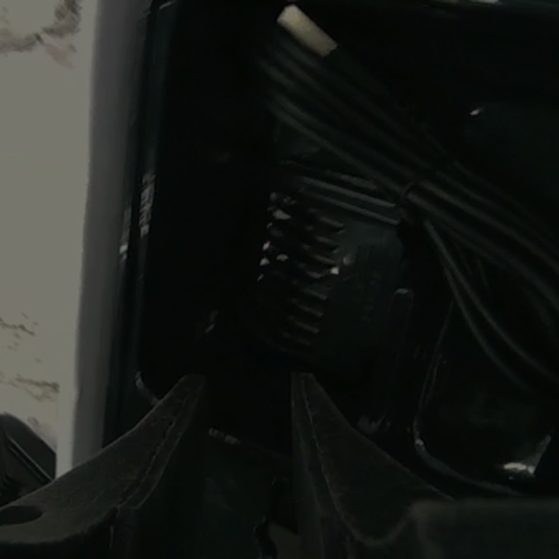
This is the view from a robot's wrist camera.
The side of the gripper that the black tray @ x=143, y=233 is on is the left.
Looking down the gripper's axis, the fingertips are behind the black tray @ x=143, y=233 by 22 mm.
